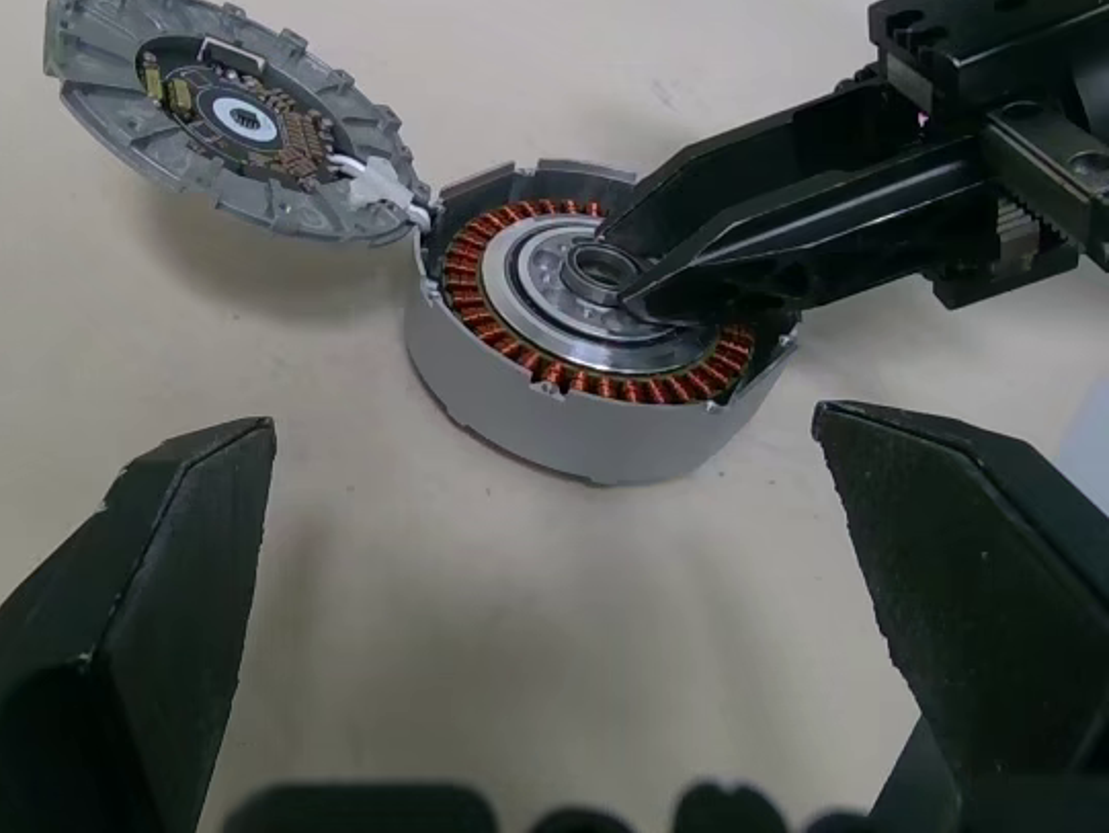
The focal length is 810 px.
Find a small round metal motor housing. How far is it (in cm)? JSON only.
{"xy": [601, 397], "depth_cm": 16.0}
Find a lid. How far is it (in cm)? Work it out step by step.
Location: (218, 105)
Opposite edges: (46, 33), (427, 190)
Size in pixels = √((427 − 46)² + (190 − 33)²) = 412 px
True size ≈ 8.2 cm
Depth = focal length × true size / size in pixels = 810 × 8.2 / 412 = 16.1 cm
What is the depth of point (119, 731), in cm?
6.1
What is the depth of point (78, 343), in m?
0.172
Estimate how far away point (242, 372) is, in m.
0.176
